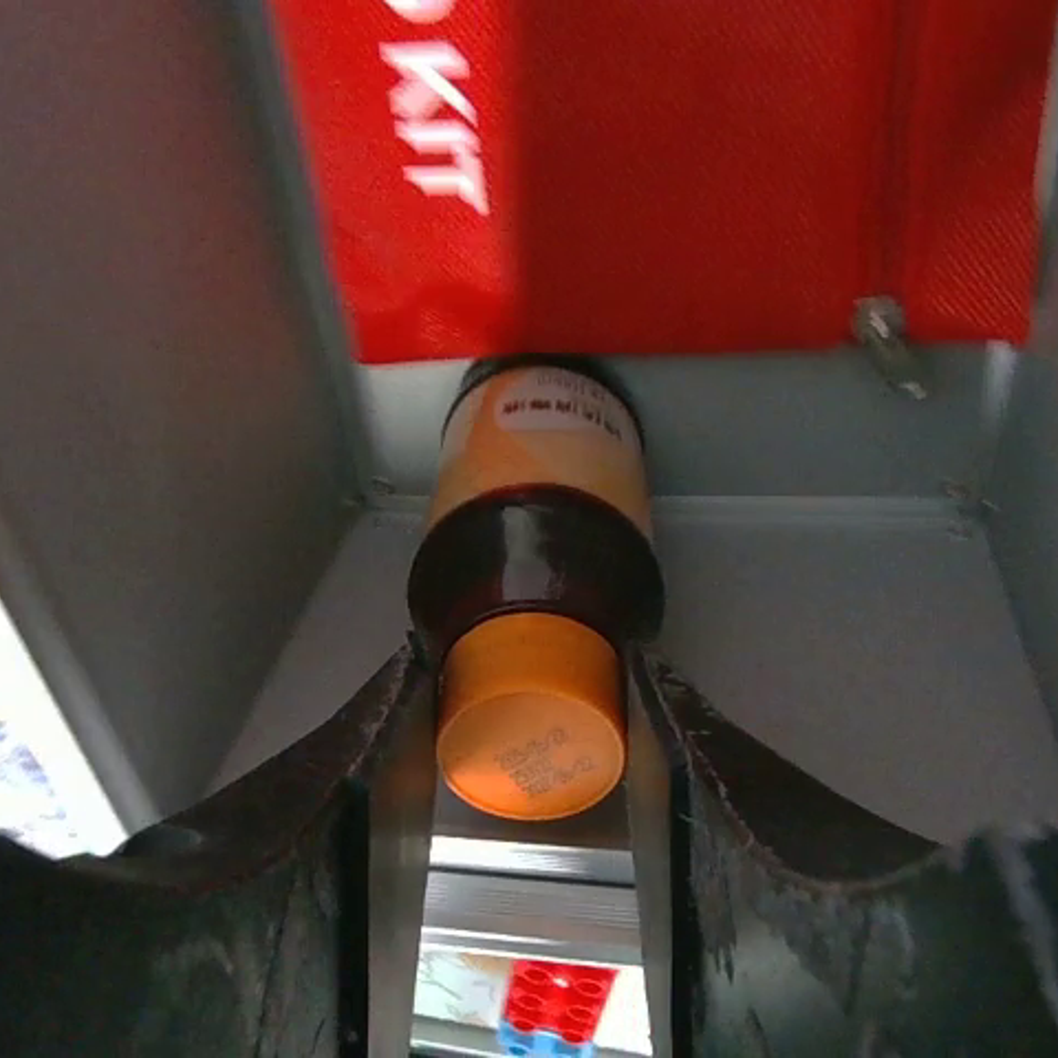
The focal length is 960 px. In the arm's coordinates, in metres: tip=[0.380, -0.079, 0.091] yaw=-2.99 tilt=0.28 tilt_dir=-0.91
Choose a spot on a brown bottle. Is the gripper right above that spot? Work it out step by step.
Brown bottle: at (536, 578)
Going straight down, the gripper lands at: (530, 656)
Offset right in the picture: about 0.000 m
Offset up in the picture: about 0.016 m
Picture right, in the arm's axes = (cos(yaw), sin(yaw)) = (cos(-2.99), sin(-2.99)) = (-0.989, -0.151)
Picture up, in the arm's axes = (-sin(yaw), cos(yaw)) = (0.151, -0.989)
Move = offset right * picture right + offset up * picture up = 0.000 * (-0.989, -0.151) + 0.016 * (0.151, -0.989) = (0.002, -0.016) m
Goal = tip + move = (0.380, -0.079) + (0.002, -0.016) = (0.382, -0.095) m
Length of the move = sqrt(0.002^2 + (-0.016)^2) = 0.016 m
Lined up (within 0.02 m)? 0.016 < 0.02, so yes
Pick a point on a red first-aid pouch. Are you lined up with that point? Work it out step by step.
Red first-aid pouch: at (627, 175)
Going straight down, the gripper lands at: (530, 656)
Offset right in the picture: about 0.008 m
Offset up in the picture: about 0.055 m
Picture right, in the arm's axes = (cos(yaw), sin(yaw)) = (cos(-2.99), sin(-2.99)) = (-0.989, -0.151)
Picture up, in the arm's axes = (-sin(yaw), cos(yaw)) = (0.151, -0.989)
Move = offset right * picture right + offset up * picture up = 0.008 * (-0.989, -0.151) + 0.055 * (0.151, -0.989) = (0.000, -0.056) m
Goal = tip + move = (0.380, -0.079) + (0.000, -0.056) = (0.380, -0.135) m
Length of the move = sqrt(0.000^2 + (-0.056)^2) = 0.056 m
Lined up (within 0.02 m)? 0.056 >= 0.02, so no
